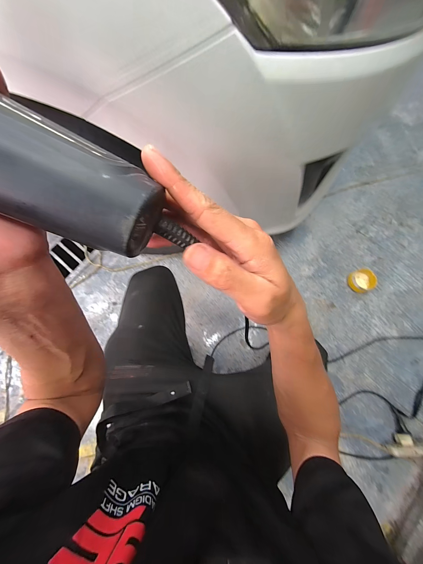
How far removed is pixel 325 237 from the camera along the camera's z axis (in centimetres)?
88.9

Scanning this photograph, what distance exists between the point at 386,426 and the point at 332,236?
69.3 cm

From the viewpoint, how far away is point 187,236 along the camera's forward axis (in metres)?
0.169

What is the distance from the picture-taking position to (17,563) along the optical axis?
0.456 feet

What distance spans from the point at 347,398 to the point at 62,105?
40.97 inches

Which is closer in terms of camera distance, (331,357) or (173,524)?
(173,524)

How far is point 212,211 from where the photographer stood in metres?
0.145

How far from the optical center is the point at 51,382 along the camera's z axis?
0.809ft

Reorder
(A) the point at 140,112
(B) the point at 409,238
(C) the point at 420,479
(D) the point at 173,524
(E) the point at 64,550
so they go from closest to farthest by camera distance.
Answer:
(E) the point at 64,550 < (D) the point at 173,524 < (A) the point at 140,112 < (C) the point at 420,479 < (B) the point at 409,238

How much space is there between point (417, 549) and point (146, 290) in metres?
1.017

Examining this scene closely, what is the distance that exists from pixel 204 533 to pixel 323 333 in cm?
74.4

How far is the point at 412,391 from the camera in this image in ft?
2.472

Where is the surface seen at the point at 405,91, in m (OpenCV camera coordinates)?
(0.940, -0.925, 1.056)

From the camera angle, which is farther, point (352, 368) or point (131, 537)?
point (352, 368)

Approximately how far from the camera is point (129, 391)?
1.499ft

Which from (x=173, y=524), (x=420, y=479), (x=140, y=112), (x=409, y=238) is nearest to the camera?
(x=173, y=524)

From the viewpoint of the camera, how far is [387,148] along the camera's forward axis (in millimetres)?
963

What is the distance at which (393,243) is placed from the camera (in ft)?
2.899

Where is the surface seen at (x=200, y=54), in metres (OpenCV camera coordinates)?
(-0.012, -0.242, 0.232)

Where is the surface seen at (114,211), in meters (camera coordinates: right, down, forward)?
(-0.053, -0.039, 0.120)

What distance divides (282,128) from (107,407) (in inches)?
23.09

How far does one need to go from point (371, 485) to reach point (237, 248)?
0.981 m
